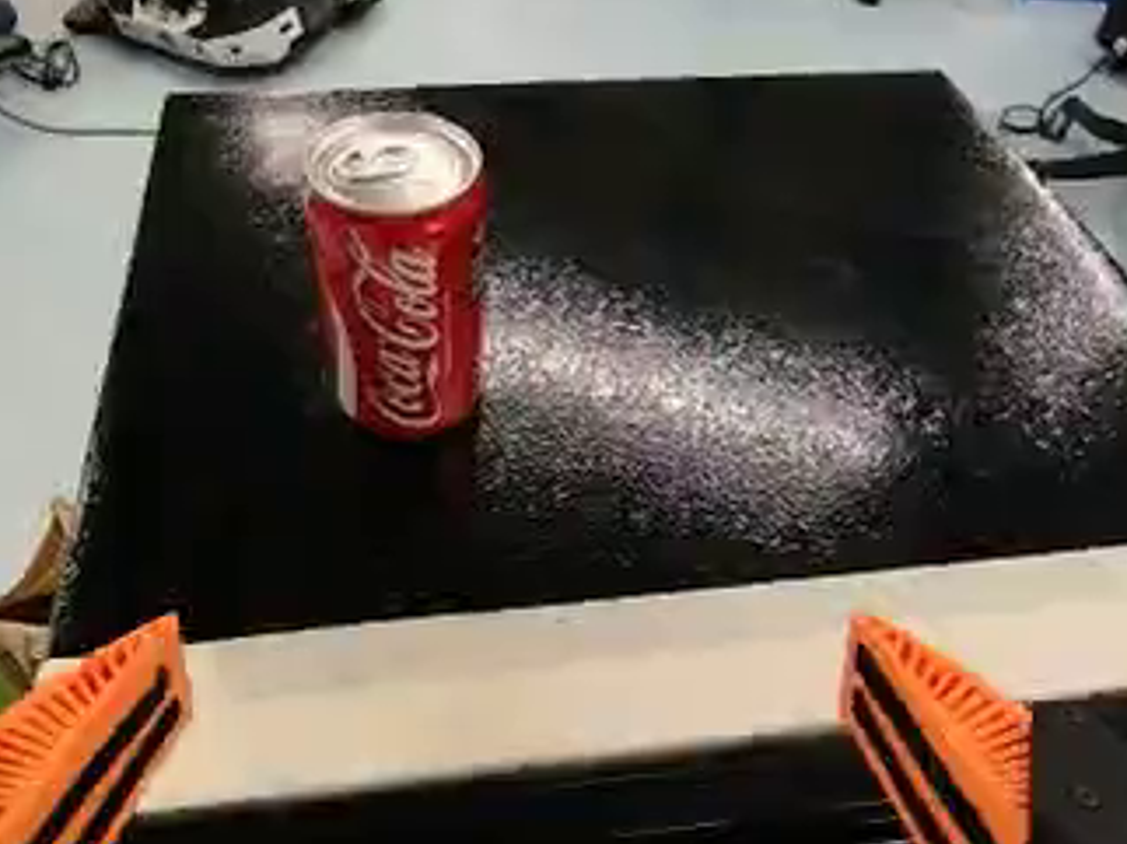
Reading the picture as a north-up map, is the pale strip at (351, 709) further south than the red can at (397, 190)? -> Yes.
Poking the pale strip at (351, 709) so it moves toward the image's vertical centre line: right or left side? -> Left.
